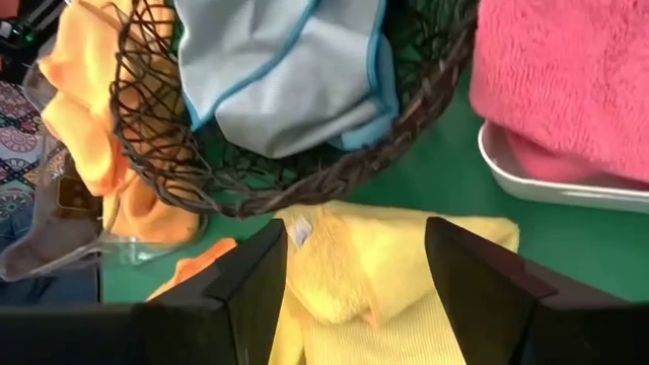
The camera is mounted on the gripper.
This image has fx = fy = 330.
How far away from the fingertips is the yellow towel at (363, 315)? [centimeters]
14.4
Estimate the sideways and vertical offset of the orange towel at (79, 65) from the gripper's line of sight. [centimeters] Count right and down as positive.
(-24.5, -5.2)
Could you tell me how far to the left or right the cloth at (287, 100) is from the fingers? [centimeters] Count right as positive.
-3.8
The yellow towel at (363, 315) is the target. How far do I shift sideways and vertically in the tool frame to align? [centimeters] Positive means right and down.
(1.7, 11.3)
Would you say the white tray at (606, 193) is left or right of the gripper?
right
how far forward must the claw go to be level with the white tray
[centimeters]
4.1
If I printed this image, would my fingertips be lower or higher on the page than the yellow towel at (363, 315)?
higher
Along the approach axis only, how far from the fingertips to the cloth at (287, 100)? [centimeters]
15.3
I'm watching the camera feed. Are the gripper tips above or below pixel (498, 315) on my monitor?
above
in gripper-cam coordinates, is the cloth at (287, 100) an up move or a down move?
up
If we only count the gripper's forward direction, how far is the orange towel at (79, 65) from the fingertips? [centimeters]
23.3
